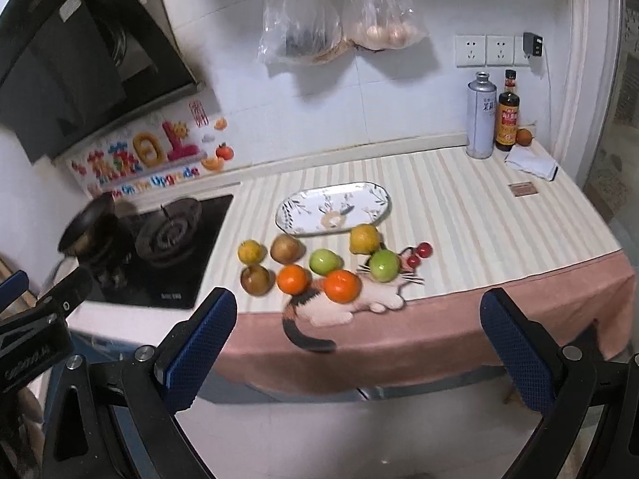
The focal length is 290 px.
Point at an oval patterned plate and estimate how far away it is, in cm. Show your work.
Position in the image: (335, 207)
Opposite edges: (275, 218), (389, 201)
Size in pixels = sqrt((389 - 275)**2 + (218 - 201)**2) = 115 px
True size ~ 28.2 cm
Depth = focal length * true size / size in pixels = 290 * 28.2 / 115 = 71.1 cm
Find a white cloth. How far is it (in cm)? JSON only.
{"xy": [519, 158], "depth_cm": 73.5}
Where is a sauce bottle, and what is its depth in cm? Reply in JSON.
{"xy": [509, 100], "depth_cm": 69.3}
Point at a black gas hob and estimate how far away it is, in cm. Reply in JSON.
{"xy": [163, 274], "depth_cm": 64.6}
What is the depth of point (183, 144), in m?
0.800
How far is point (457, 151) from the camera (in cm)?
83.1
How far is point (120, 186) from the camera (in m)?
0.882
